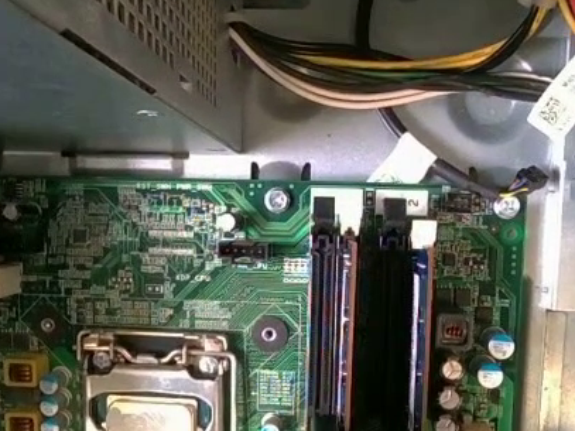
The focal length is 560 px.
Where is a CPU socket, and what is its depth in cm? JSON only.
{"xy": [157, 386], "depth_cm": 18.2}
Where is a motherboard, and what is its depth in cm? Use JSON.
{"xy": [72, 346], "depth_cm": 18.6}
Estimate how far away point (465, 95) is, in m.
0.183
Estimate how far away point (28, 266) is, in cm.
18.6
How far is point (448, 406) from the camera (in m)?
0.169
